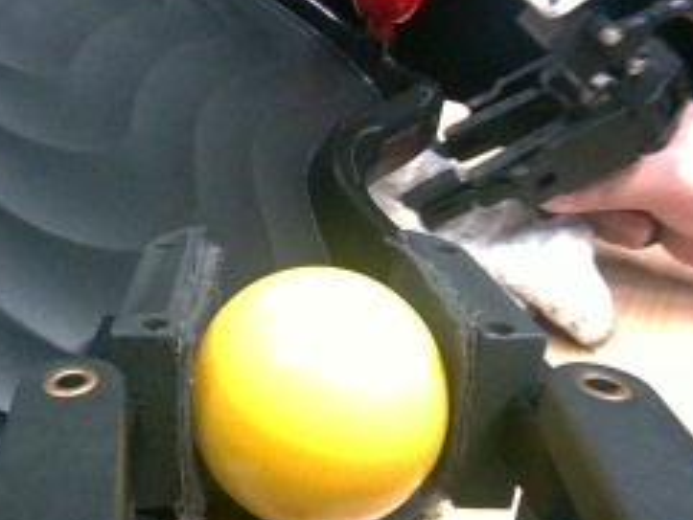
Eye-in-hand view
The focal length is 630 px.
The yellow ball @ [320, 395] appears at a camera distance of 76 mm.
Of the spot at [631, 429] and the spot at [567, 113], the more distant from the viewpoint is the spot at [567, 113].
The distance between the lens and the spot at [406, 199] is 326 mm.
From the spot at [484, 145] to the yellow ball @ [320, 395] it is 288 mm.
In this image, the depth of the spot at [79, 449] is roughly 58 mm.
